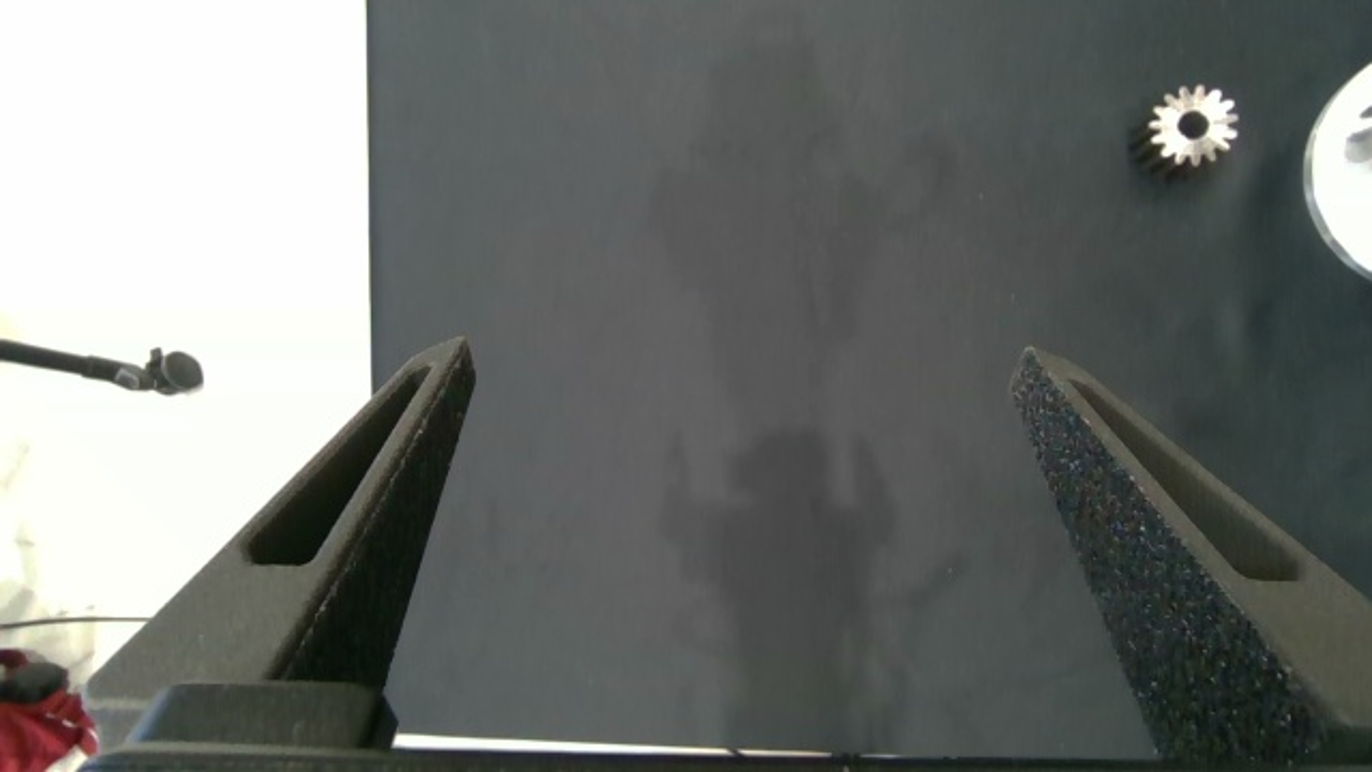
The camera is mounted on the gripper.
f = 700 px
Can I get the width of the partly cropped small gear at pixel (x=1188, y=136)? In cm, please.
About 3.9 cm.
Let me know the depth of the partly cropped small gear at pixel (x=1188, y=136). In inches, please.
14.7 in from the camera.
